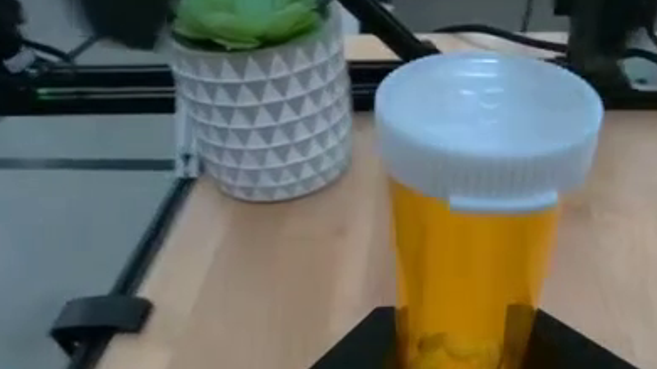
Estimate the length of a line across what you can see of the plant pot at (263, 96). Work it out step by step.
Physical span ≈ 12.6 cm
Edge pixels: (187, 127), (350, 101)
Span in pixels = √((350 - 187)² + (127 - 101)²) = 165 px
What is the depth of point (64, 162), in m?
1.984
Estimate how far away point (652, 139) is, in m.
0.488
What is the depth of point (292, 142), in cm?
40.2
